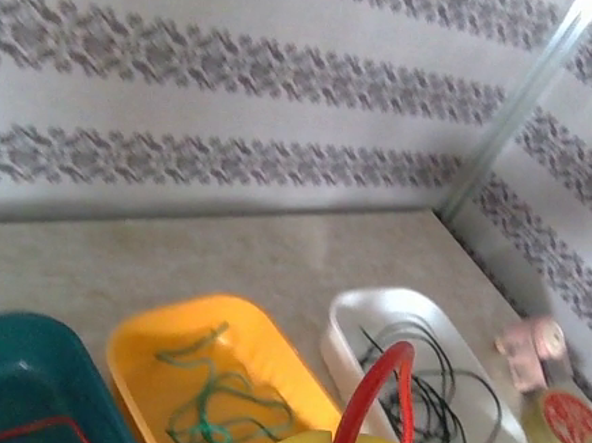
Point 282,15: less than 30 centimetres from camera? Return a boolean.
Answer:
false
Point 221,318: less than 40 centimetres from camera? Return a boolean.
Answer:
false
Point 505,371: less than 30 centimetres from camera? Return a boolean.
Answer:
false
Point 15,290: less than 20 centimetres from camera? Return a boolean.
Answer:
false
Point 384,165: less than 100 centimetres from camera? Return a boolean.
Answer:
true
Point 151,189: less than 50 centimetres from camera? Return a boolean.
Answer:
false
